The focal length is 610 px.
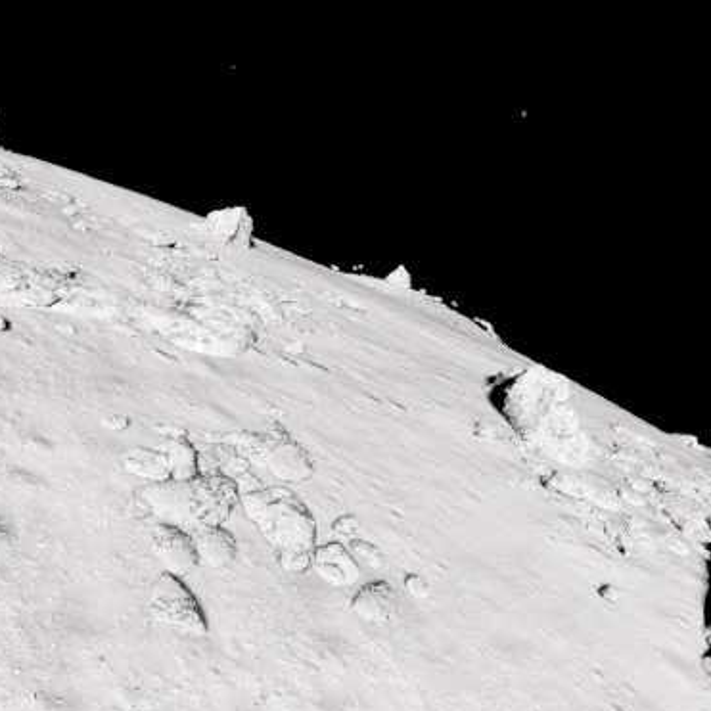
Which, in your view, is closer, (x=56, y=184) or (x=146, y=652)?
(x=146, y=652)

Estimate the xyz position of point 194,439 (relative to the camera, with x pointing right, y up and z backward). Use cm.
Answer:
(-363, -187, -1371)

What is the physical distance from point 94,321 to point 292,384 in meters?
6.05

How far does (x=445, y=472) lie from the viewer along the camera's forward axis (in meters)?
17.6

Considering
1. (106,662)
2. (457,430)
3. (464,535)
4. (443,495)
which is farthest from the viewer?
(457,430)

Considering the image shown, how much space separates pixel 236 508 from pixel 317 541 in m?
1.73

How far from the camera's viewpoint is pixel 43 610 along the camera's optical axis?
8485 millimetres

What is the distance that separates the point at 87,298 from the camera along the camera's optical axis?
717 inches

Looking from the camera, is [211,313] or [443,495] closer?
[443,495]

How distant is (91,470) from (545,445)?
15882 millimetres

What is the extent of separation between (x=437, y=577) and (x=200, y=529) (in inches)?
202

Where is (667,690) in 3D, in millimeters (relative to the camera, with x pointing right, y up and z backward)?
(6258, -6722, -13064)

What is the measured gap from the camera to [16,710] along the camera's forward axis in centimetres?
726

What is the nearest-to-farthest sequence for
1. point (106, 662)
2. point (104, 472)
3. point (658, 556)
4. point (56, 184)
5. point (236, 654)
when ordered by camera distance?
point (106, 662) → point (236, 654) → point (104, 472) → point (658, 556) → point (56, 184)

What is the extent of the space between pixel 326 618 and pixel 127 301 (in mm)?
12288

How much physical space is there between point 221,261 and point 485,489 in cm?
1883

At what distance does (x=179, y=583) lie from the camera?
978 centimetres

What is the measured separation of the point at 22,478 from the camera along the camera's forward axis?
10430 millimetres

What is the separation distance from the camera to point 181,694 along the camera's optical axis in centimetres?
835

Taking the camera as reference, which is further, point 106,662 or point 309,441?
point 309,441

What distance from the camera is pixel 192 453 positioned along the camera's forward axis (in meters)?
12.6

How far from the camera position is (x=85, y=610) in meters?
8.78

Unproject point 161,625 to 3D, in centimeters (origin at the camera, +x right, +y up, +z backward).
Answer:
(-286, -396, -913)
